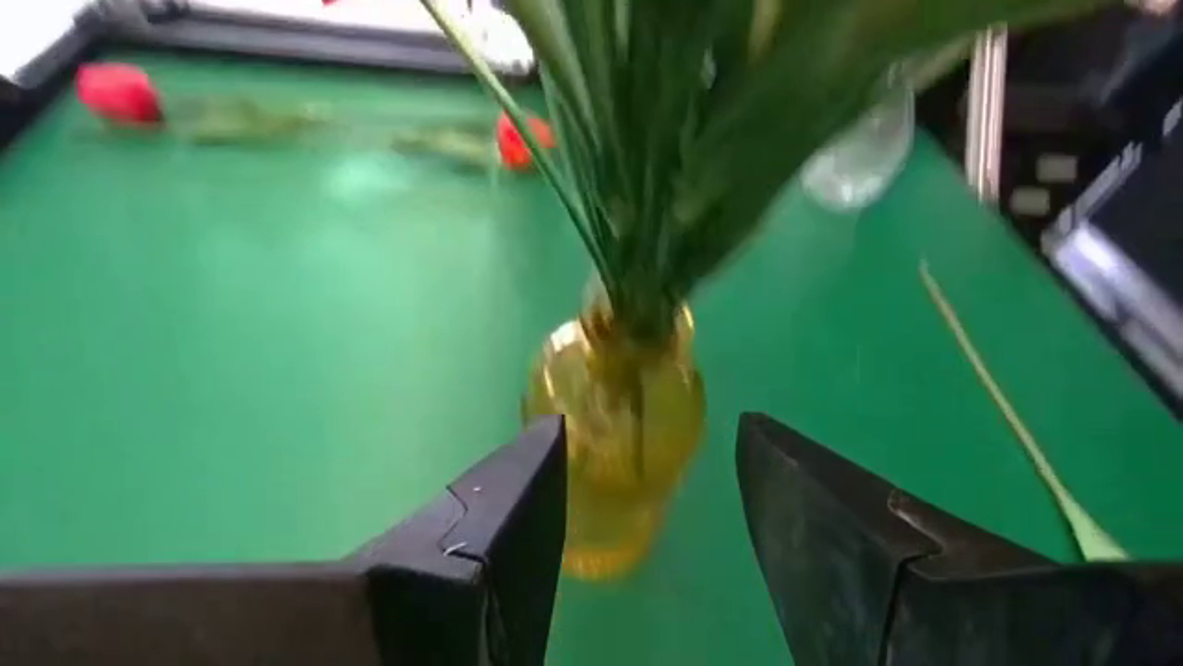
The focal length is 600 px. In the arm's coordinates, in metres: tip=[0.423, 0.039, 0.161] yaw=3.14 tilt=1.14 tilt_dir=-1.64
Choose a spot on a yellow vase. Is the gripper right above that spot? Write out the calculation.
Yellow vase: at (614, 417)
Going straight down, the gripper lands: below the image
Offset right in the image ≈ 0.003 m
Offset up in the image ≈ 0.051 m
Image right, in the arm's axes = (cos(yaw), sin(yaw)) = (cos(3.14), sin(3.14)) = (-1.000, 0.002)
Image up, in the arm's axes = (-sin(yaw), cos(yaw)) = (-0.002, -1.000)
Move = offset right × image right + offset up × image up = 0.003 × (-1.000, 0.002) + 0.051 × (-0.002, -1.000) = (-0.003, -0.051) m
Goal = tip + move = (0.423, 0.039) + (-0.003, -0.051) = (0.420, -0.012) m
Distance to move = √((-0.003)² + (-0.051)²) = 0.051 m
Lined up (within 0.02 m)? 0.051 ≥ 0.02, so no
